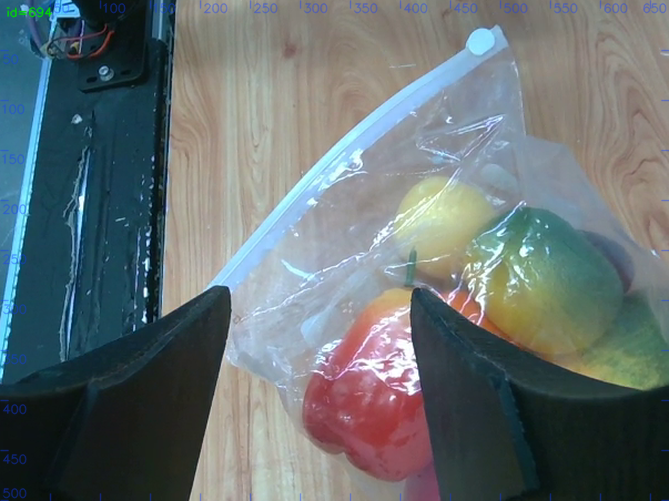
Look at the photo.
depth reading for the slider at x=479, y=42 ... 25.0 centimeters
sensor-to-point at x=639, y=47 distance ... 33.1 centimeters
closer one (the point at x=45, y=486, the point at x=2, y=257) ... the point at x=45, y=486
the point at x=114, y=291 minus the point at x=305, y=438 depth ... 5.9 centimeters
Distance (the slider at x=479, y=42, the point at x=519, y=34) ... 13.7 centimeters
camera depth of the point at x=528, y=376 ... 7.6 centimeters
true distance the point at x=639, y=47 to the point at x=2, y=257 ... 55.3 centimeters
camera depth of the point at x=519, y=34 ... 35.3 centimeters
